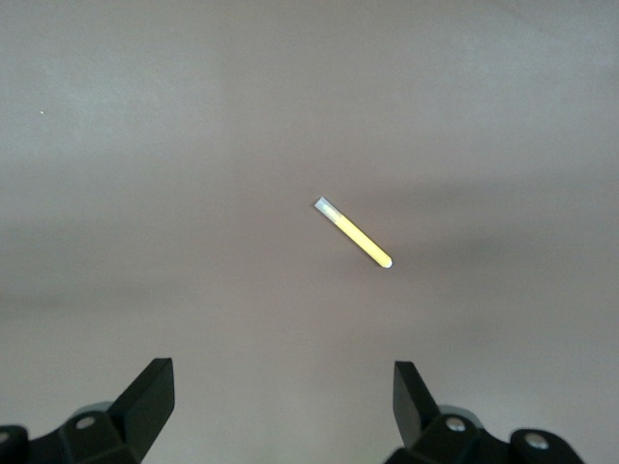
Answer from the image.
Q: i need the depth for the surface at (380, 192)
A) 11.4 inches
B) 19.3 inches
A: B)
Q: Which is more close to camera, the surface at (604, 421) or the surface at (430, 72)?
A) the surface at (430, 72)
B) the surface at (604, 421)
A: A)
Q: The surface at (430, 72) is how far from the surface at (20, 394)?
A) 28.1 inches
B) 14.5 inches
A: A)
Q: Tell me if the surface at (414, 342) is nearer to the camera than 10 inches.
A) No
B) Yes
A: A)
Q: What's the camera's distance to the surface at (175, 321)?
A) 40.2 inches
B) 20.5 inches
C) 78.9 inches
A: B)
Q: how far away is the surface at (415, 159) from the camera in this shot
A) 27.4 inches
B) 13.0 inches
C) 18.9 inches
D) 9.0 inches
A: C)
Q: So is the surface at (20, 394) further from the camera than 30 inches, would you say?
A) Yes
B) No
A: B)
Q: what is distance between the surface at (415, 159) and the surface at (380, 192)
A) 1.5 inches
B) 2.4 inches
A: B)
